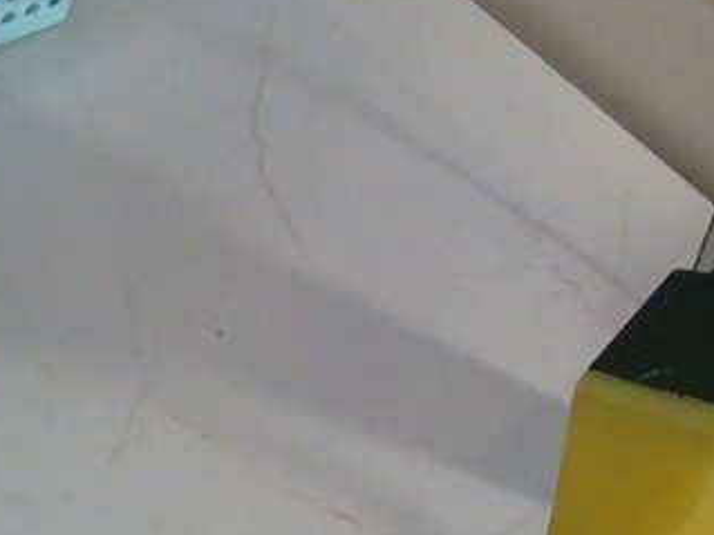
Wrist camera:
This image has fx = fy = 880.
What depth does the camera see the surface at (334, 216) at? ~514 millimetres
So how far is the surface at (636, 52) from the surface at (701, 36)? ~52 millimetres
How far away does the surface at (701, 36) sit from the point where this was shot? ~654 millimetres
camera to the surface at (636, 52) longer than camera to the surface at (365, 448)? yes
